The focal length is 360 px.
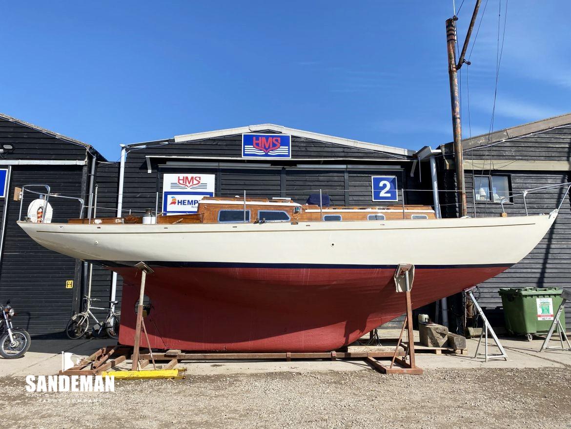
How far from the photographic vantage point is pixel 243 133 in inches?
392

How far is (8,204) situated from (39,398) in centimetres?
683

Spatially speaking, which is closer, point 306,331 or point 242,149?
point 306,331

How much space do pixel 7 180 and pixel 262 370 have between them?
8.51m

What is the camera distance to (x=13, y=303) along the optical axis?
8953 millimetres

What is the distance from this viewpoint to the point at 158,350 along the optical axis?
6719 millimetres

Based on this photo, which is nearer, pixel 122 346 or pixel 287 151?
pixel 122 346

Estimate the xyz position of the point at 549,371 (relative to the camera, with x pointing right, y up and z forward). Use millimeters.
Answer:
(4202, -2487, 5773)

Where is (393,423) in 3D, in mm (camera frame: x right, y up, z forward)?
(1125, -2180, 3795)

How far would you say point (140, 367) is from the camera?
577 centimetres

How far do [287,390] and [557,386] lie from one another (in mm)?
3761

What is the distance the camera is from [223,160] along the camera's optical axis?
9812mm

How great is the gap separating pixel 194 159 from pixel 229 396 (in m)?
6.56

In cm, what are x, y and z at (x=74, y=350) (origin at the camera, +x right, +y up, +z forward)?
(-440, -282, 756)

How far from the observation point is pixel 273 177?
32.5 ft

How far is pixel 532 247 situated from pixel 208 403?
6256 mm

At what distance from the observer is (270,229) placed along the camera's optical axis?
604 cm

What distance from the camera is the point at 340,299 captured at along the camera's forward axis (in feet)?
21.0

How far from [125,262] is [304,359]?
359 cm

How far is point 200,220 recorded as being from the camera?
6449 millimetres

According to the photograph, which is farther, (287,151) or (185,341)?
(287,151)
